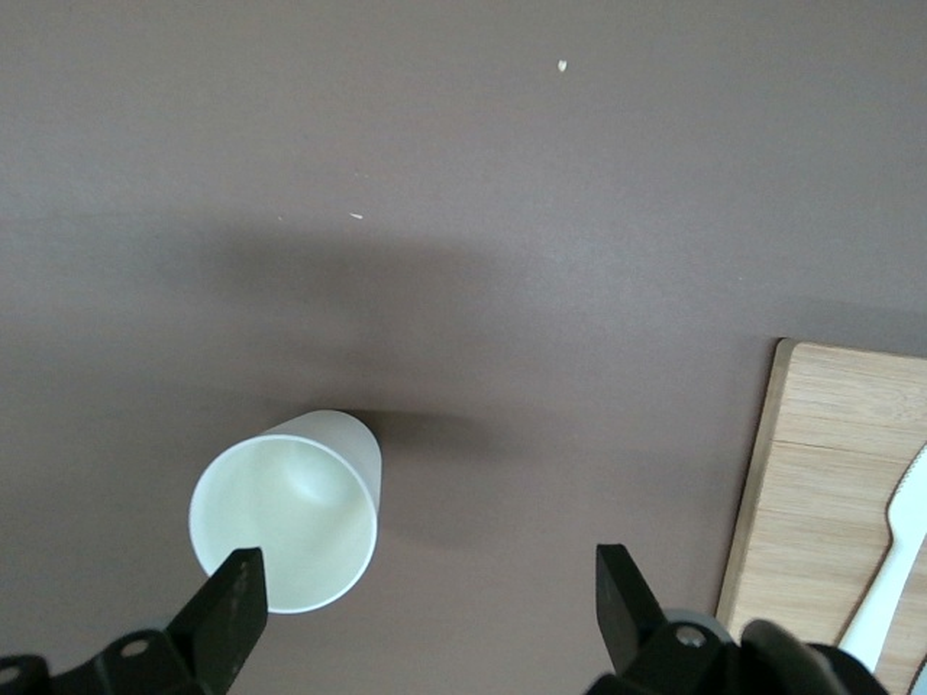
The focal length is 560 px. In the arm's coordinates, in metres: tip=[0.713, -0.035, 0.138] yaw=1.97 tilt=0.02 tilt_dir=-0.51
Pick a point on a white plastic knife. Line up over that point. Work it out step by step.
White plastic knife: at (863, 637)
Going straight down, the gripper lands at: (447, 429)
Offset right in the picture ≈ 0.221 m
Offset up in the picture ≈ -0.113 m
Picture right, in the arm's axes = (cos(yaw), sin(yaw)) = (cos(1.97), sin(1.97)) = (-0.389, 0.921)
Picture up, in the arm's axes = (-sin(yaw), cos(yaw)) = (-0.921, -0.389)
Move = offset right × picture right + offset up × picture up = 0.221 × (-0.389, 0.921) + (-0.113) × (-0.921, -0.389) = (0.018, 0.247) m
Target = tip + move = (0.713, -0.035) + (0.018, 0.247) = (0.731, 0.212) m
Distance to move = √(0.018² + 0.247²) = 0.248 m
Lined up to begin with (within 0.02 m)? 0.248 ≥ 0.02, so no
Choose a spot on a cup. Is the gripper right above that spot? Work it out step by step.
Cup: at (291, 493)
Going straight down, the gripper lands at: (447, 429)
Offset right in the picture ≈ -0.083 m
Offset up in the picture ≈ -0.033 m
Picture right, in the arm's axes = (cos(yaw), sin(yaw)) = (cos(1.97), sin(1.97)) = (-0.389, 0.921)
Picture up, in the arm's axes = (-sin(yaw), cos(yaw)) = (-0.921, -0.389)
Move = offset right × picture right + offset up × picture up = -0.083 × (-0.389, 0.921) + (-0.033) × (-0.921, -0.389) = (0.063, -0.064) m
Target = tip + move = (0.713, -0.035) + (0.063, -0.064) = (0.776, -0.099) m
Distance to move = √(0.063² + (-0.064)²) = 0.090 m
Lined up (within 0.02 m)? 0.090 ≥ 0.02, so no
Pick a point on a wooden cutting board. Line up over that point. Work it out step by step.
Wooden cutting board: at (842, 433)
Going straight down, the gripper lands at: (447, 429)
Offset right in the picture ≈ 0.202 m
Offset up in the picture ≈ 0.000 m
Picture right, in the arm's axes = (cos(yaw), sin(yaw)) = (cos(1.97), sin(1.97)) = (-0.389, 0.921)
Picture up, in the arm's axes = (-sin(yaw), cos(yaw)) = (-0.921, -0.389)
Move = offset right × picture right + offset up × picture up = 0.202 × (-0.389, 0.921) + 0.000 × (-0.921, -0.389) = (-0.079, 0.186) m
Target = tip + move = (0.713, -0.035) + (-0.079, 0.186) = (0.634, 0.151) m
Distance to move = √((-0.079)² + 0.186²) = 0.202 m
Lined up to begin with (within 0.02 m)? 0.202 ≥ 0.02, so no
